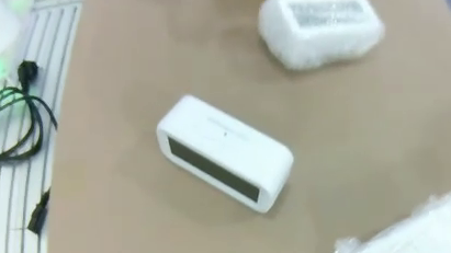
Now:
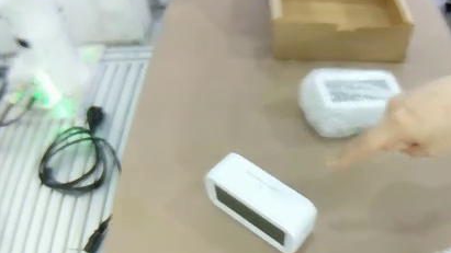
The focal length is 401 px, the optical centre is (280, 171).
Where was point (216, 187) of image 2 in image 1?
[171, 140]
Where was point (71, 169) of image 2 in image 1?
[6, 136]
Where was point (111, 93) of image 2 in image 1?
[44, 44]
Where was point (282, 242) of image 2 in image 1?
[255, 199]
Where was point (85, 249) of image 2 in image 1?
[28, 227]
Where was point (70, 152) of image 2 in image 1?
[4, 117]
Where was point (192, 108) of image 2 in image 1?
[134, 49]
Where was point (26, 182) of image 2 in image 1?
out of view
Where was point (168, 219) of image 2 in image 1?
[117, 183]
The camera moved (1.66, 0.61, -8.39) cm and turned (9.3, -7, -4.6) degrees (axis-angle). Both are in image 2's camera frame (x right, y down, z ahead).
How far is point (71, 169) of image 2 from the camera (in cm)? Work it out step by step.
Same point in image 1: (6, 136)
Lens distortion: too large to triangulate
Depth by eye: about 70.9 cm
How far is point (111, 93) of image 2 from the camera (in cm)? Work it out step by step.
Same point in image 1: (44, 44)
Lens distortion: too large to triangulate
Depth by eye: about 82.0 cm
